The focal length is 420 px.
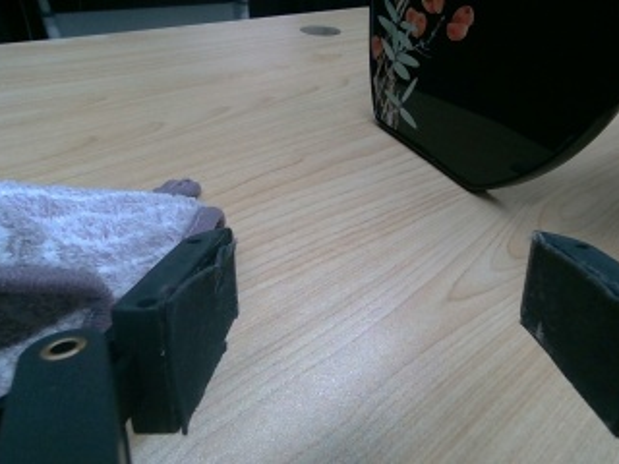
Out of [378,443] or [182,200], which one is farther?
[182,200]

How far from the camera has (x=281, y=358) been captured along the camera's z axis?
0.480 ft

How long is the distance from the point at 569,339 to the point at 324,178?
0.175 metres

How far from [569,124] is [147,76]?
1.041ft

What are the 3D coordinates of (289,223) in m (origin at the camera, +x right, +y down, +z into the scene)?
(-0.009, -0.004, 0.207)

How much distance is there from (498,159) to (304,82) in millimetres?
204

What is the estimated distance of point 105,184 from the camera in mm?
228

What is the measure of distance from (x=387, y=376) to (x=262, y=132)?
19.3 centimetres

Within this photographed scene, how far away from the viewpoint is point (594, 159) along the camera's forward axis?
269mm

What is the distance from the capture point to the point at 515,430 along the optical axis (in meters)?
0.126

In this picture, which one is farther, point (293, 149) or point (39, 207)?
point (293, 149)

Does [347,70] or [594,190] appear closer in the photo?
[594,190]

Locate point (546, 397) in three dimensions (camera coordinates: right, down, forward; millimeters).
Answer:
(80, 56, 135)

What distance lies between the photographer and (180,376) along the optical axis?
0.072m

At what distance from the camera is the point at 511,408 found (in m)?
0.132

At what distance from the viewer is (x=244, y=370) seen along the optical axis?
143 millimetres

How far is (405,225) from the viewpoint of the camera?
0.682 feet
